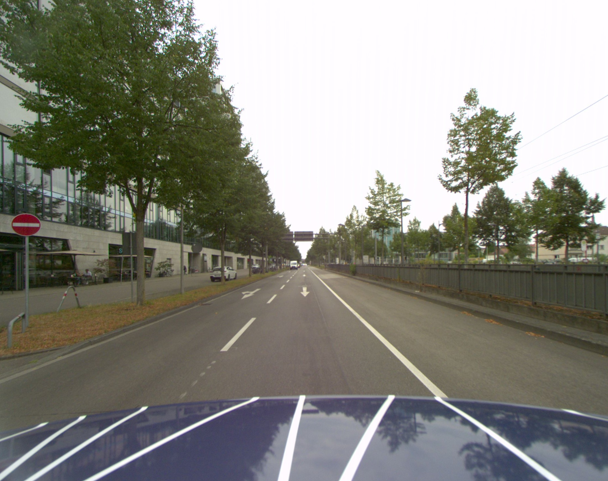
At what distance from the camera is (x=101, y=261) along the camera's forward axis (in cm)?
2440

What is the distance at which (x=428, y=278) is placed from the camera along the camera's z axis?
36.3 feet

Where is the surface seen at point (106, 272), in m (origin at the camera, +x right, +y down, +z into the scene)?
(-18.89, 3.11, 24.98)

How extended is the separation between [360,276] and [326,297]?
12480 millimetres

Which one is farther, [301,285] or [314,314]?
[301,285]

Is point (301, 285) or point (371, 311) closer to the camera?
point (371, 311)

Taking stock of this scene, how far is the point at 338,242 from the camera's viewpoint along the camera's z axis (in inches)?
1574

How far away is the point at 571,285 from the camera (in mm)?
5122

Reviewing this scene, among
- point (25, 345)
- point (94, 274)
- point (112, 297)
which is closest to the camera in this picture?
point (25, 345)

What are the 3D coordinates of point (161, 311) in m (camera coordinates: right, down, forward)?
(-4.93, 2.49, 8.93)

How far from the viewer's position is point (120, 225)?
2769cm

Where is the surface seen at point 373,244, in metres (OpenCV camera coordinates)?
(17.93, 1.25, 68.01)

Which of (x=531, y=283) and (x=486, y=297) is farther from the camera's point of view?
(x=486, y=297)

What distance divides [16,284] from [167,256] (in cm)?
2026

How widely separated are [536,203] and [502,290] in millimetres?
16616

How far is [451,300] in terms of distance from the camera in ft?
29.5

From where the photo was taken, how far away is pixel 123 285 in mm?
21791

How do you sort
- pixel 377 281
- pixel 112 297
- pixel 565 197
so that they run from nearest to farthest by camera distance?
pixel 112 297
pixel 377 281
pixel 565 197

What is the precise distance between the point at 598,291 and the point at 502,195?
41.5m

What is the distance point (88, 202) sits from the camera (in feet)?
77.9

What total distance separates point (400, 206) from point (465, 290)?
1044 cm

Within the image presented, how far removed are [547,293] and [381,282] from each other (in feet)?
38.9

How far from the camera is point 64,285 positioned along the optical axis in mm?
20634
